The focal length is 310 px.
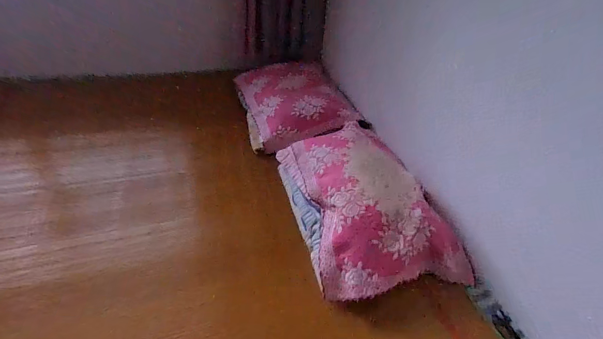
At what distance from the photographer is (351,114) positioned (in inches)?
46.79

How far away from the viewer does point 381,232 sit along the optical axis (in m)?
0.74

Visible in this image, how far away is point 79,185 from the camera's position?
1.02m

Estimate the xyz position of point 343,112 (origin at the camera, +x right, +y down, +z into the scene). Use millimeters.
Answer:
(161, -217, 1171)

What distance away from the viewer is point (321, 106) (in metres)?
1.18

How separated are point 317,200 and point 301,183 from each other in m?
0.10

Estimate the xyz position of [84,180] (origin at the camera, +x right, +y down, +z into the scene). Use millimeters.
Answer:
(-737, 36, 1039)

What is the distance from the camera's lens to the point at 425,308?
0.74 meters

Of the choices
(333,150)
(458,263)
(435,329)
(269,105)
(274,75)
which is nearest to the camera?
(435,329)

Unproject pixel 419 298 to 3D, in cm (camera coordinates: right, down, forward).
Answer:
(29.1, 31.7, 75.3)

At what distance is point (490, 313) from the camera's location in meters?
0.73

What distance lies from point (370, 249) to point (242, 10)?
1.20 meters

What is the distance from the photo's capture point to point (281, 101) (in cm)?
126.7

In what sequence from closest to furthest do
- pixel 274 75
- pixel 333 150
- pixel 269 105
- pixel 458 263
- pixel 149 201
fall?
1. pixel 458 263
2. pixel 333 150
3. pixel 149 201
4. pixel 269 105
5. pixel 274 75

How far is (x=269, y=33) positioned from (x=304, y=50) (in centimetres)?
18.4

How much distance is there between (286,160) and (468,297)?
24.90 inches

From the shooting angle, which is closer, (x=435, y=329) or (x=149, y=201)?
(x=435, y=329)

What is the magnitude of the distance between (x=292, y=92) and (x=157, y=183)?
634 mm

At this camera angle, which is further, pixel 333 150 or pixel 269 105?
pixel 269 105

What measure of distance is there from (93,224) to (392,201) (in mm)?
917

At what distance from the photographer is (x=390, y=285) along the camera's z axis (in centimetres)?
72.1

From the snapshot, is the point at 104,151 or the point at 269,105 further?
the point at 269,105

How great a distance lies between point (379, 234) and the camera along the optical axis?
743 millimetres
